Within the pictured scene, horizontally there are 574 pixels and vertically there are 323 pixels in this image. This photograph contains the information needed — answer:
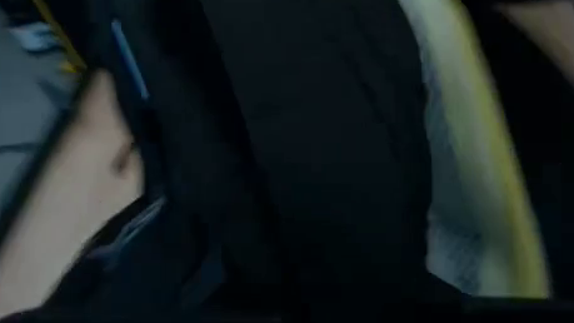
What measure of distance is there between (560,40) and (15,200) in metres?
0.694

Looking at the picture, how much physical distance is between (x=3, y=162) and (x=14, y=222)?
1.867 meters

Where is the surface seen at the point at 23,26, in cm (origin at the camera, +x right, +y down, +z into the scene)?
(-181.7, -92.5, 264.1)

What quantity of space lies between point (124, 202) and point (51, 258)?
0.094 meters

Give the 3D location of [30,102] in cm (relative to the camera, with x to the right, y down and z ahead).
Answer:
(-151.3, -35.0, 228.2)

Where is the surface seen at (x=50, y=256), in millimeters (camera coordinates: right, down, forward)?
(-257, 103, 426)

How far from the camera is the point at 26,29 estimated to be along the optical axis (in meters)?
2.650

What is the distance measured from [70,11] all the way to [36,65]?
1430 mm

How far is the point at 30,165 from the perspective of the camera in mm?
506

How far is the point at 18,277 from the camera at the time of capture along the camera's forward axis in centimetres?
41.6

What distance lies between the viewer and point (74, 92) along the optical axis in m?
0.603

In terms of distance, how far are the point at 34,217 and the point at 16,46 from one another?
9.710 ft

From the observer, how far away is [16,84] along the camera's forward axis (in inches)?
95.85

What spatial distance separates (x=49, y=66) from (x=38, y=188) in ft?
7.992

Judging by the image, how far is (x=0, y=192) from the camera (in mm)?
1820

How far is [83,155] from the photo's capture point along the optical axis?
52.5 centimetres

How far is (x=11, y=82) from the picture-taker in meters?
2.470

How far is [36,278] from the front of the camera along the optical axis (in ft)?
1.343
